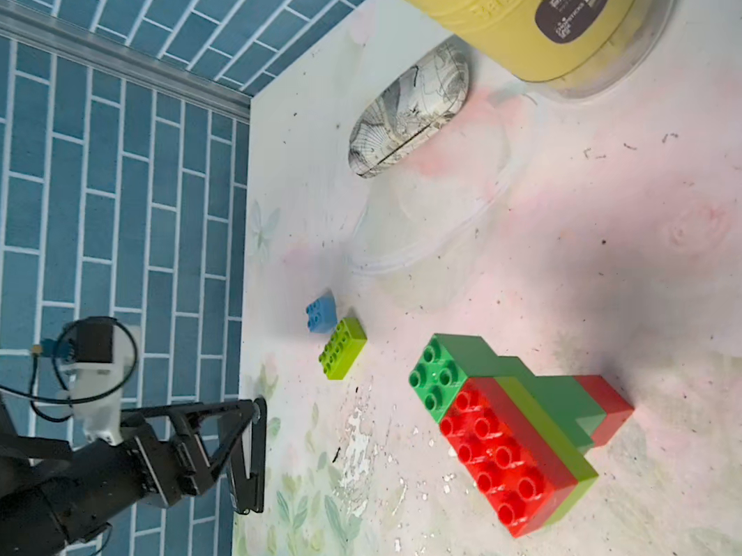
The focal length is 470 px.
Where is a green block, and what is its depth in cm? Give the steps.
Location: (347, 340)
Edges: (326, 375), (358, 322)
Span in the image = √((358 - 326)² + (375 - 322)²) = 62 px
True span ≈ 7.4 cm
Distance from the camera = focal length · true span / span in the image = 470 · 7.4 / 62 = 56.1 cm
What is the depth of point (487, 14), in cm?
25.0
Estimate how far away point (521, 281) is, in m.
0.377
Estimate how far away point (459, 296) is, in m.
0.424
